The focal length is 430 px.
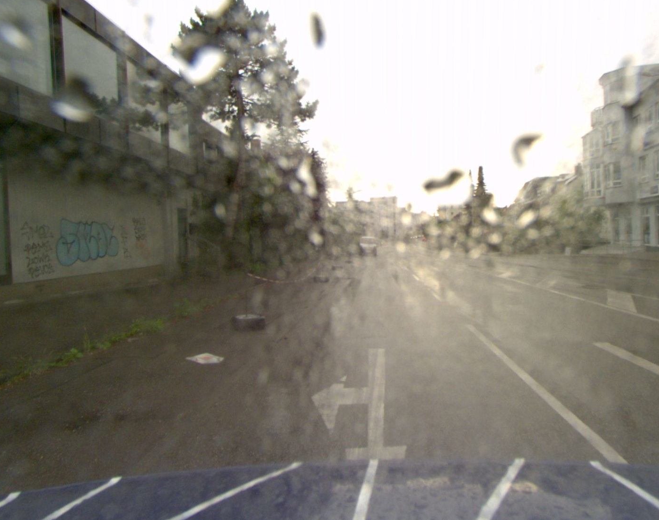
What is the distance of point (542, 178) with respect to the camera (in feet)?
231

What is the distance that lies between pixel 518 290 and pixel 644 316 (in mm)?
4607

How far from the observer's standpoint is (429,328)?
7929 mm

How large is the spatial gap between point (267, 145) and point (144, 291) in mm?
17994

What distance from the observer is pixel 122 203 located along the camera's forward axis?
1489 cm

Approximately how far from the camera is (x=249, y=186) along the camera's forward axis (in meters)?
21.5

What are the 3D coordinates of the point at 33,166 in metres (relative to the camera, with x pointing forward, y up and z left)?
(11.26, 2.29, 7.07)

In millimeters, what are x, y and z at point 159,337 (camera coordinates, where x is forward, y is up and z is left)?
(7979, -1347, 2899)

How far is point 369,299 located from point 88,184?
345 inches

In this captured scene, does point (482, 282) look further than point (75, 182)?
Yes

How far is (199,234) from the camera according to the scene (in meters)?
20.2

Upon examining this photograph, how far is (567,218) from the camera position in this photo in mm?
37542

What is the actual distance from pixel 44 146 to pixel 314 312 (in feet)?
22.7

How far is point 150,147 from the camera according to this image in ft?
45.2

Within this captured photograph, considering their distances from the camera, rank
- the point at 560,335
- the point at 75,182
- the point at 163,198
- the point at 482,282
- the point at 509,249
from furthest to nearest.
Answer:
the point at 509,249
the point at 163,198
the point at 482,282
the point at 75,182
the point at 560,335

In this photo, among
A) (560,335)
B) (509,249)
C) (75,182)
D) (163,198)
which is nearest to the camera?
(560,335)

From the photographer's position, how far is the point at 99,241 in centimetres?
1369

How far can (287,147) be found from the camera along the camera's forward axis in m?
32.6

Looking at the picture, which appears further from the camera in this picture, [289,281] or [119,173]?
[289,281]

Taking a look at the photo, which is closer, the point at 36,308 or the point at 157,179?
the point at 36,308

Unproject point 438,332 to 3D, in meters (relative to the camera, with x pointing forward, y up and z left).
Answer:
(7.68, -1.30, -2.03)

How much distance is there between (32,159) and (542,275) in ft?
54.5

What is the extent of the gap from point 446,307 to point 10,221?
404 inches
